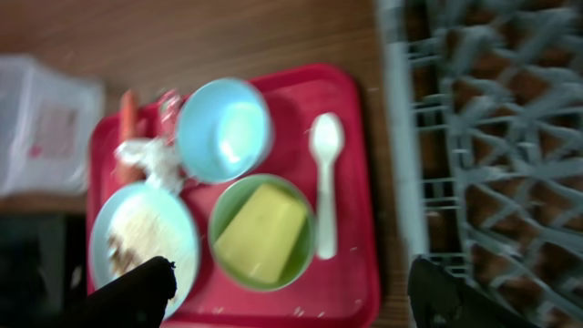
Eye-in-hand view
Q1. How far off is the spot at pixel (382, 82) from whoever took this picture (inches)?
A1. 13.0

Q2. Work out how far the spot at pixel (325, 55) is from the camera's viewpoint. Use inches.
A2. 14.0

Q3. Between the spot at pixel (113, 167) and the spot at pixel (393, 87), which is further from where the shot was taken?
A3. spot at pixel (113, 167)

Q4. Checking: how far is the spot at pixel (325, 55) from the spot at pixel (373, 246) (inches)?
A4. 8.9

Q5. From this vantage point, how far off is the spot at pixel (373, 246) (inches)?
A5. 11.7

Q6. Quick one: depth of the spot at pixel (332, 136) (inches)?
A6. 12.9

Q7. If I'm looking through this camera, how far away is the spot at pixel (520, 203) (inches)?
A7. 10.5

